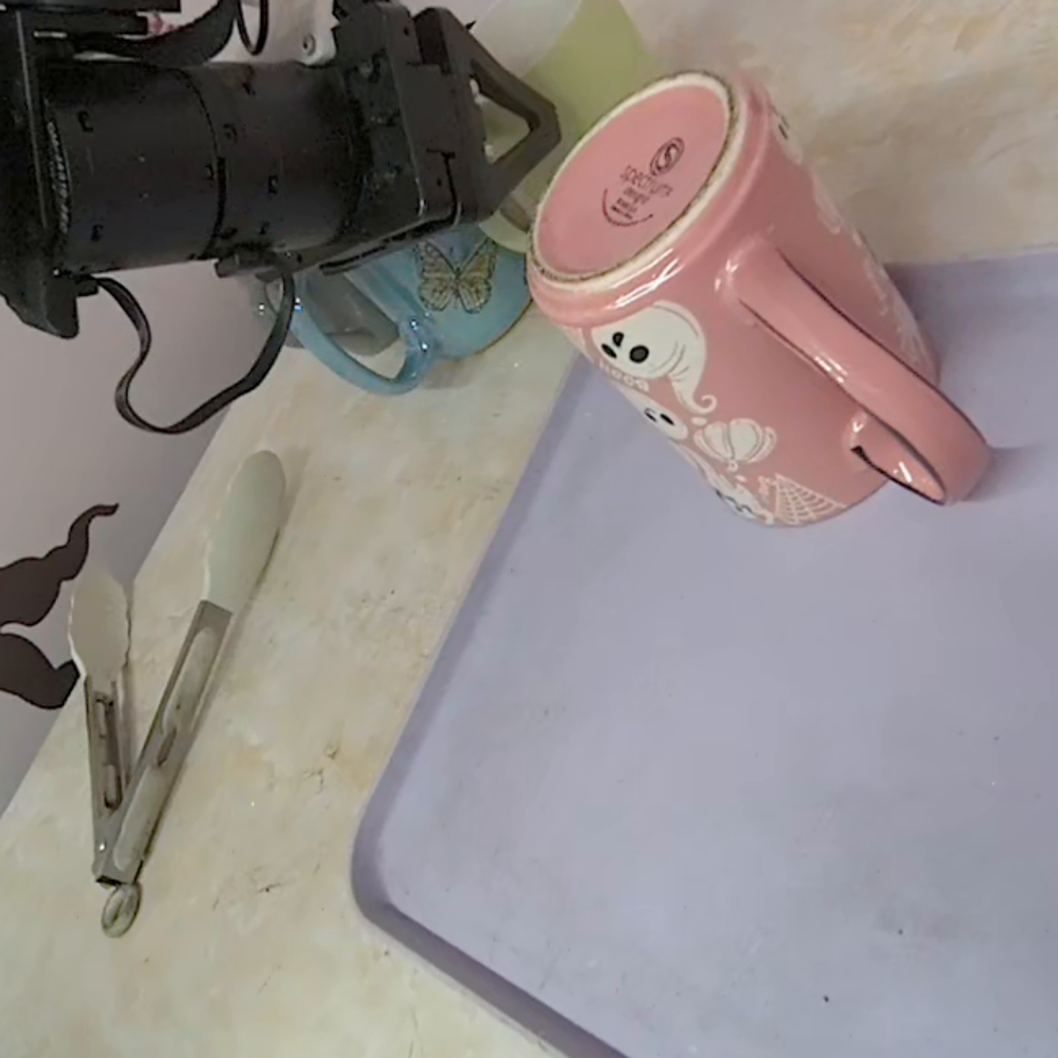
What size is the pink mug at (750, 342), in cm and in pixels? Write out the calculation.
Physical size ≈ 14.3 cm
Endpoints: (594, 119), (862, 503)
Apparent size = sqrt((862 - 594)^2 + (503 - 119)^2) = 468 px
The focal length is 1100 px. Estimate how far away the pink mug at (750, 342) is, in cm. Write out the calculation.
Distance from the camera = focal length * physical size / apparent size = 1100 * 14.3 / 468 = 33.6 cm
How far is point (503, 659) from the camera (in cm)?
44.7
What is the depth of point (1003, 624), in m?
0.312
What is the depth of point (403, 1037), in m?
0.388
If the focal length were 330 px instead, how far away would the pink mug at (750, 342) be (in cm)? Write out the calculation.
Distance from the camera = focal length * physical size / apparent size = 330 * 14.3 / 468 = 10.1 cm
